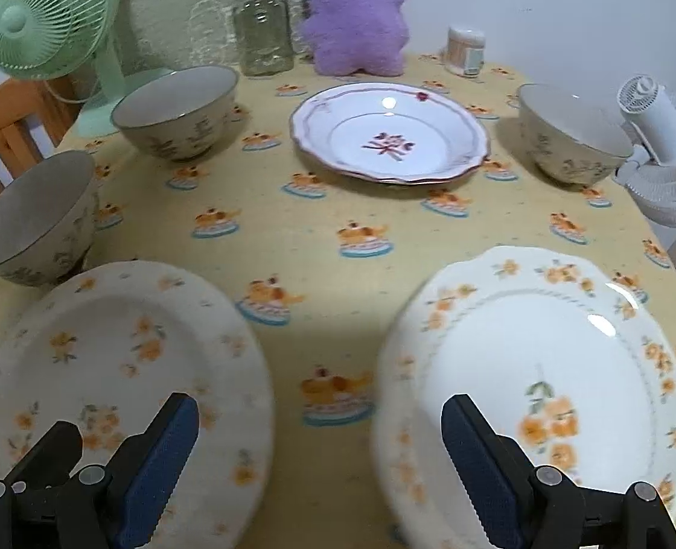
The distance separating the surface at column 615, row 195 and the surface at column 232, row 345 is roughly 0.41 metres.
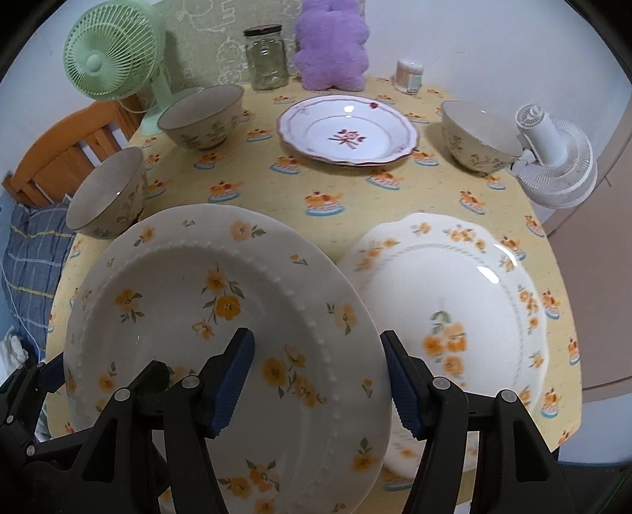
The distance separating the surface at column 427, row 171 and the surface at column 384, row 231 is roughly 0.15 metres.
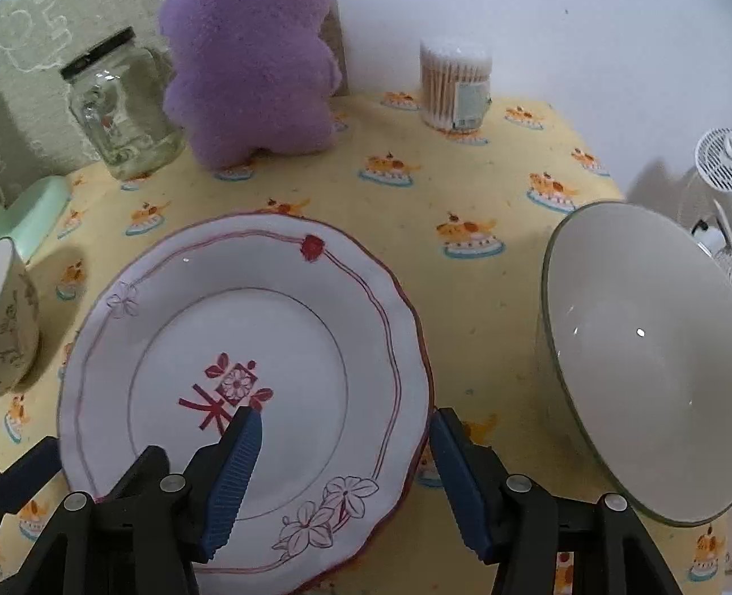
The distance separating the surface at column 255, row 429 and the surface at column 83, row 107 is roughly 0.29 metres.
